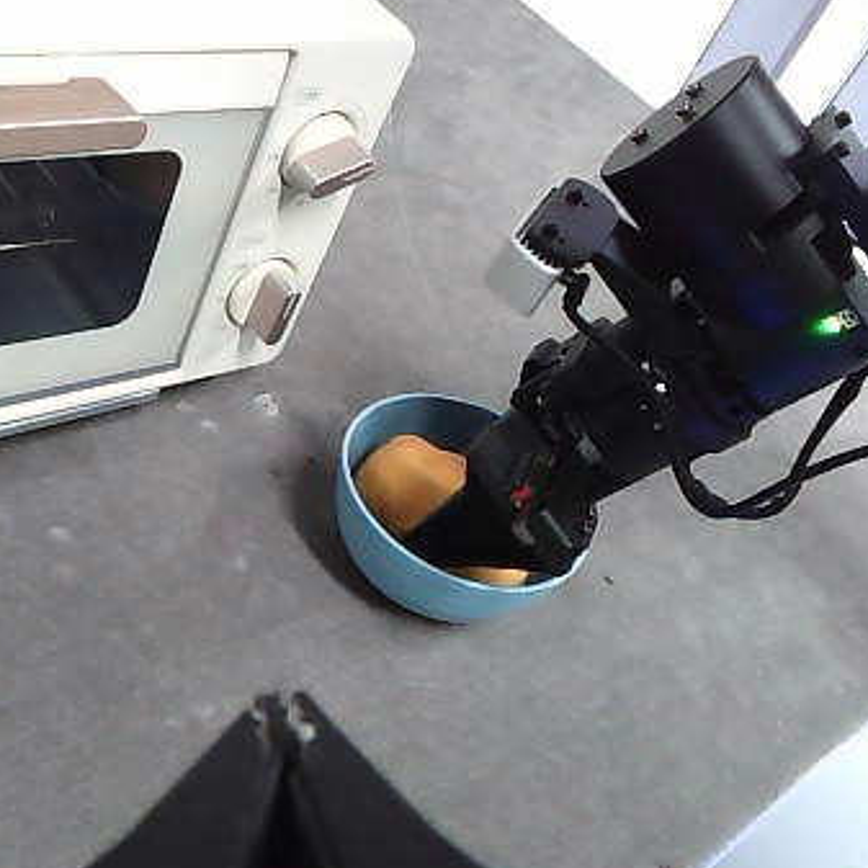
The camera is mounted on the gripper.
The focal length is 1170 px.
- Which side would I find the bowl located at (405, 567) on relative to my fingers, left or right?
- Right
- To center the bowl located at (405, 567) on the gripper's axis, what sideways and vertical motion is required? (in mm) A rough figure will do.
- 52 mm to the right; 134 mm down
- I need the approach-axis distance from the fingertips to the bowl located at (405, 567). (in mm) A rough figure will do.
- 354 mm
